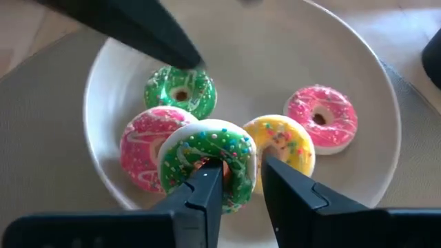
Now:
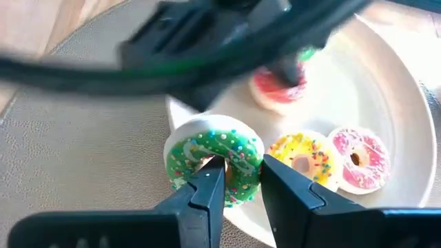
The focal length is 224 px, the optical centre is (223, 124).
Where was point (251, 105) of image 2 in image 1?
hidden
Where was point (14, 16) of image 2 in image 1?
out of view
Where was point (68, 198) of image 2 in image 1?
out of view
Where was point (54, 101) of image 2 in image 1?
out of view
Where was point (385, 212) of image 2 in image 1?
on the gripper
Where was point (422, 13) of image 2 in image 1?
out of view
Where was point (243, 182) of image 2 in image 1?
moved
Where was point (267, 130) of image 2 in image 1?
hidden
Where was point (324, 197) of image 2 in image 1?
on the gripper
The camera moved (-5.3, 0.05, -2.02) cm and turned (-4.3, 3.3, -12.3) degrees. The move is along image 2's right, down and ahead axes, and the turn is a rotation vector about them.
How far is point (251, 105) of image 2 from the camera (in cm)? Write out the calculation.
In image 1: hidden, so can't triangulate
Depth by eye ≈ 17.6 cm
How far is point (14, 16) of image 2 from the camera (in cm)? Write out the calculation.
In image 1: out of view, so can't triangulate
Depth by eye ≈ 17.0 cm
